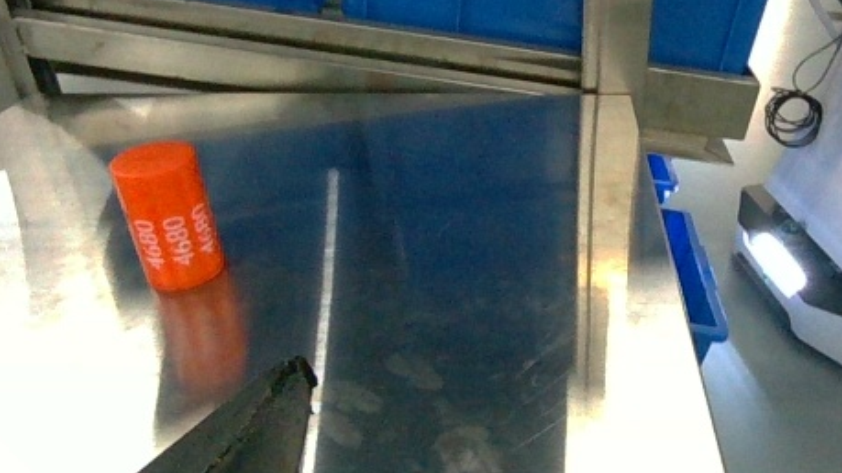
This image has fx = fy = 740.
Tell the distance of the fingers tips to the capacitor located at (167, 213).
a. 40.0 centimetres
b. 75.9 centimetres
a

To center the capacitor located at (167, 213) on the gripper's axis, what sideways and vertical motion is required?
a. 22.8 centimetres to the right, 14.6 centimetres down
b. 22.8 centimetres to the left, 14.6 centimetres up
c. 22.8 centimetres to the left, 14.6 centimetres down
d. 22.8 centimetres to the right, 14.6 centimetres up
c

